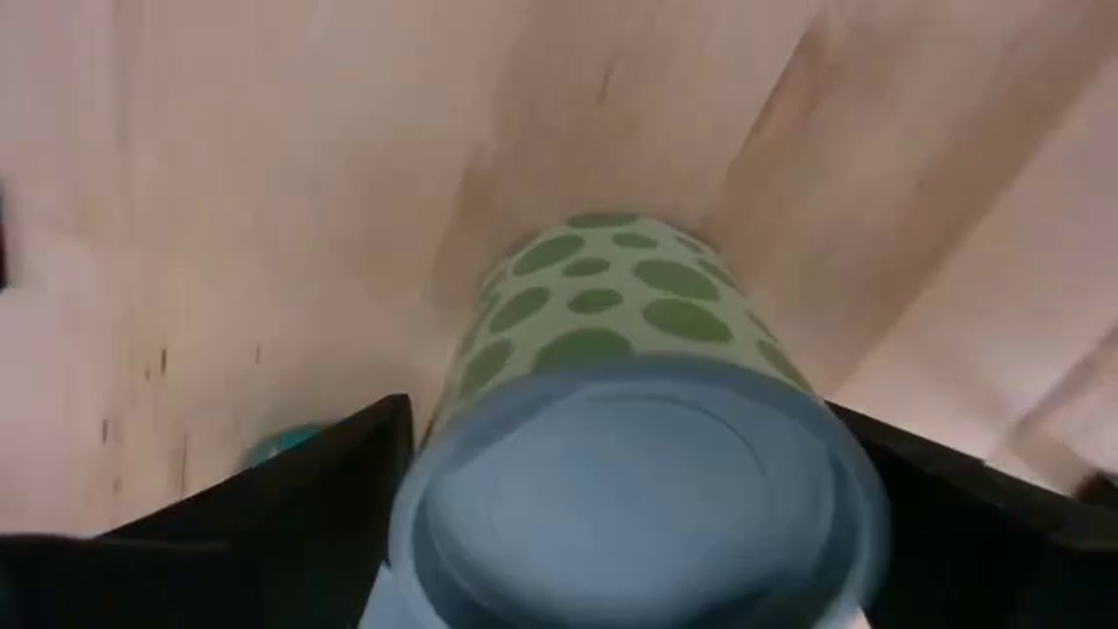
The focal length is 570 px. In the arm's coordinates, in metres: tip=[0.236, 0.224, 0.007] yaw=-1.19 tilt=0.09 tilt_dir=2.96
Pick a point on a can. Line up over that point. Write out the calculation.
Can: pixel (622, 458)
Where the gripper would land: (608, 414)
Offset right in the image ≈ 0.001 m
Offset up in the image ≈ 0.015 m (as if seen from straight overhead; perspective puts the point's pixel below the landing spot)
Image right, in the arm's axes = (cos(yaw), sin(yaw)) = (cos(-1.19), sin(-1.19)) = (0.372, -0.928)
Image up, in the arm's axes = (-sin(yaw), cos(yaw)) = (0.928, 0.372)
Move = offset right × image right + offset up × image up = 0.001 × (0.372, -0.928) + 0.015 × (0.928, 0.372) = (0.014, 0.005) m
New position = tip + move = (0.236, 0.224) + (0.014, 0.005) = (0.250, 0.229) m
Distance to move = √(0.014² + 0.005²) = 0.015 m
Lined up before moving (within 0.02 m)? 0.015 < 0.02, so yes
